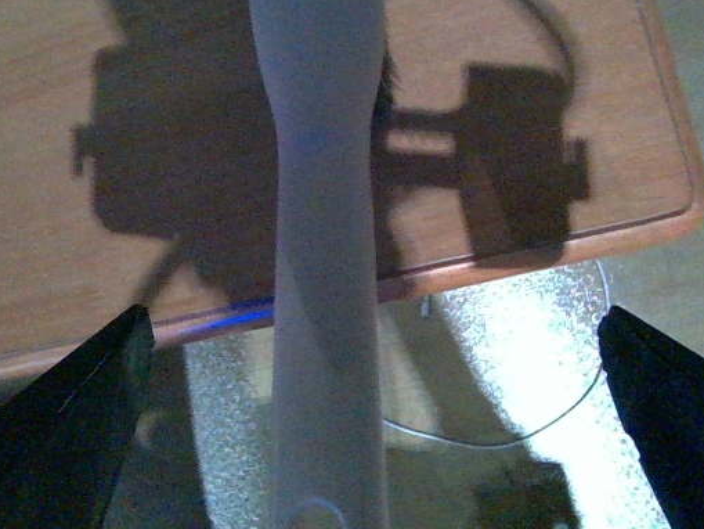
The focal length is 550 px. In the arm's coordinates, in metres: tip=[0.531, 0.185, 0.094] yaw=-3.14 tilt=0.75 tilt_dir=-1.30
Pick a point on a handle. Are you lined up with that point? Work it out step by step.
Handle: at (313, 143)
Going straight down, the gripper lands at: (390, 324)
Error right in the image ≈ -0.019 m
Error up in the image ≈ 0.045 m
Image right, in the arm's axes = (cos(yaw), sin(yaw)) = (cos(-3.14), sin(-3.14)) = (-1.000, -0.002)
Image up, in the arm's axes = (-sin(yaw), cos(yaw)) = (0.002, -1.000)
Move = error right × image right + error up × image up = -0.019 × (-1.000, -0.002) + 0.045 × (0.002, -1.000) = (0.019, -0.045) m
New position = tip + move = (0.531, 0.185) + (0.019, -0.045) = (0.550, 0.140) m
Length of the move = √(0.019² + (-0.045)²) = 0.049 m
Lined up (within 0.02 m)? 0.049 ≥ 0.02, so no
